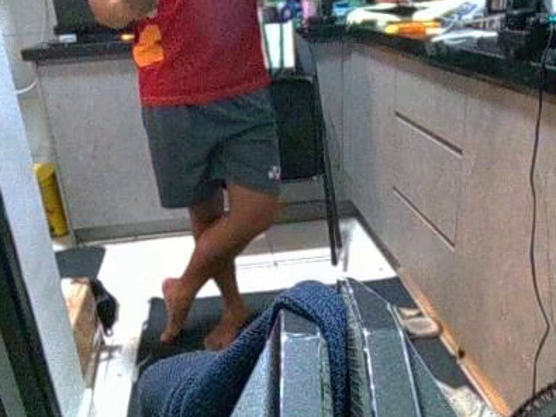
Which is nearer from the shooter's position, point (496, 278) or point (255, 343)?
point (255, 343)

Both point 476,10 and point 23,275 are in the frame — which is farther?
point 476,10

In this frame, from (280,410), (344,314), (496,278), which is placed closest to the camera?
(280,410)

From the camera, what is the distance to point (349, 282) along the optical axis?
9.7cm

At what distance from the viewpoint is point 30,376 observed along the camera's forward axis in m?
1.053

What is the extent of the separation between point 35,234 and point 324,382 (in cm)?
117.1

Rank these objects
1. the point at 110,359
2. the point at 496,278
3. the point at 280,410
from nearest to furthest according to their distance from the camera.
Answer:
the point at 280,410
the point at 496,278
the point at 110,359

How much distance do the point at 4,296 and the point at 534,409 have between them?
0.851 meters

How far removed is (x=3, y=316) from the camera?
1.004 meters

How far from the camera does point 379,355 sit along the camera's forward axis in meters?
0.079

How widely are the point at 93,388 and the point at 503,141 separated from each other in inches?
45.25

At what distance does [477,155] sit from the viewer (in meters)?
1.282

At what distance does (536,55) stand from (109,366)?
50.57 inches

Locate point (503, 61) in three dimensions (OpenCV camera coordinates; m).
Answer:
(0.432, -0.282, 1.128)

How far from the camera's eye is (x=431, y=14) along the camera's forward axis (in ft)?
6.111

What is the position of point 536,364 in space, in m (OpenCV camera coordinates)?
(0.507, 0.306, 1.132)

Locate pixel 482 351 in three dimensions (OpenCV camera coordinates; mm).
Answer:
(479, 337, 1354)

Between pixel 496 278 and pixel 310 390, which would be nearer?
pixel 310 390

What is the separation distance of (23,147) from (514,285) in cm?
102.8

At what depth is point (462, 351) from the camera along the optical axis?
1.481 m

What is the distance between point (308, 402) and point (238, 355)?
2.8 centimetres

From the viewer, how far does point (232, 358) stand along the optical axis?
0.319ft

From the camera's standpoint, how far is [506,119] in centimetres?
115.5
